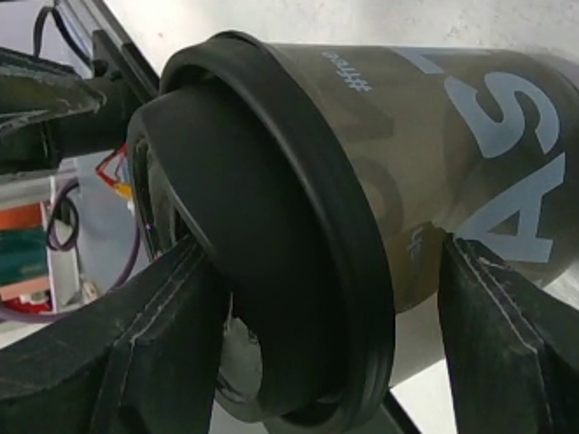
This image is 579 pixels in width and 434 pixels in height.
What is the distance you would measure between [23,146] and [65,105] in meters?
0.371

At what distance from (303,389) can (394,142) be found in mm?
49

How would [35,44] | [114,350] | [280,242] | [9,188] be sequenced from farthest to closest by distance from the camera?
[9,188] > [35,44] > [280,242] > [114,350]

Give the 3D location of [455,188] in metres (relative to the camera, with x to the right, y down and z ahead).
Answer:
(0.034, -0.006, 0.140)

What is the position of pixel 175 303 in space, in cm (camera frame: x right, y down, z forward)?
(-1.7, 1.3, 10.9)

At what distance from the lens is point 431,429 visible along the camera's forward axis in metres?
0.286

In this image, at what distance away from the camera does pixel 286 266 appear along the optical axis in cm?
12.1

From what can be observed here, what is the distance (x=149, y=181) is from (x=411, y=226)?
0.057 m

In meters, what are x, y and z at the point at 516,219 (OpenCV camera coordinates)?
(0.052, 0.001, 0.155)

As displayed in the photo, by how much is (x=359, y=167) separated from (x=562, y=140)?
0.067m

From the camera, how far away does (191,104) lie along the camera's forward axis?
0.134 meters

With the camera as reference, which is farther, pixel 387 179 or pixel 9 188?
pixel 9 188

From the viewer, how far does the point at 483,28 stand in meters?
0.204

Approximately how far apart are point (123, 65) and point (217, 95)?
462mm

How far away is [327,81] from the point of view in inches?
5.24

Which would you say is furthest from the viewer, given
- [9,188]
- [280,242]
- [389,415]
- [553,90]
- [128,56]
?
[9,188]

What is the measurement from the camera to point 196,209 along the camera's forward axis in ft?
0.396

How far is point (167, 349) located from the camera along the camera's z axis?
0.337 feet

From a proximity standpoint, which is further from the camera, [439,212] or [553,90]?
[553,90]

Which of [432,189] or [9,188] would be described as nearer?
[432,189]

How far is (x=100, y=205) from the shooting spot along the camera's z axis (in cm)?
79.4

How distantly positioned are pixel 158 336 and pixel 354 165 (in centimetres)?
4.8

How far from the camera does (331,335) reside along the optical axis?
127 millimetres
